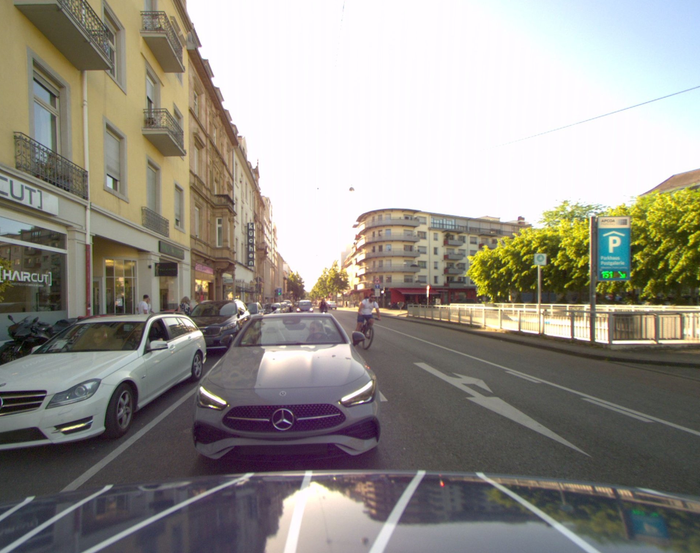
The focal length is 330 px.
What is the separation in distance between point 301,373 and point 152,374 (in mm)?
2543

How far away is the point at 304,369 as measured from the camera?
354 centimetres

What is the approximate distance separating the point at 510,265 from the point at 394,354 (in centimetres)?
2489

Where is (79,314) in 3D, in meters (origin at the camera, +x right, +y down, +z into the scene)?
(-8.01, 1.09, 8.84)

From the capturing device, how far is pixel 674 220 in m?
20.8

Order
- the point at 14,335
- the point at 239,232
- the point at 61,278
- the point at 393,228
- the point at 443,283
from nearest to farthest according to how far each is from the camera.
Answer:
the point at 14,335 → the point at 61,278 → the point at 239,232 → the point at 393,228 → the point at 443,283

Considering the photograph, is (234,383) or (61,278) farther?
(61,278)

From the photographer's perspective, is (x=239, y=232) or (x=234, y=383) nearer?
(x=234, y=383)

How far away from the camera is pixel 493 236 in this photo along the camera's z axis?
7672 centimetres

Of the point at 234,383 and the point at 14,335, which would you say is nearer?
the point at 234,383

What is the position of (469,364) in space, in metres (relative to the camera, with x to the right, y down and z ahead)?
(2.97, 2.28, 8.80)

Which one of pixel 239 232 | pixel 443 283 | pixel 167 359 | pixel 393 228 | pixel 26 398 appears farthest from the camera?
pixel 443 283

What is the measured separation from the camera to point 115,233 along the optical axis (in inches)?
428

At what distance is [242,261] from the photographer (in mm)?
34403

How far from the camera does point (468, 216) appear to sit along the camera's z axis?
236ft

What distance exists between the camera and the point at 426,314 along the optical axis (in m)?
24.9

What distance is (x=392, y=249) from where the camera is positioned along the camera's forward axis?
2487 inches

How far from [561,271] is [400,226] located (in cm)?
3607

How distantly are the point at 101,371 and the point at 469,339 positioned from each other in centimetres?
1368

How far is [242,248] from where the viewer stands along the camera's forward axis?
109ft

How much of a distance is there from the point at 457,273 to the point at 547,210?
2453 cm

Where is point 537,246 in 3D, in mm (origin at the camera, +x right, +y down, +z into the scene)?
(15003, -2347, 29802)

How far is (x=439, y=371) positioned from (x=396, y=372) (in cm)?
100
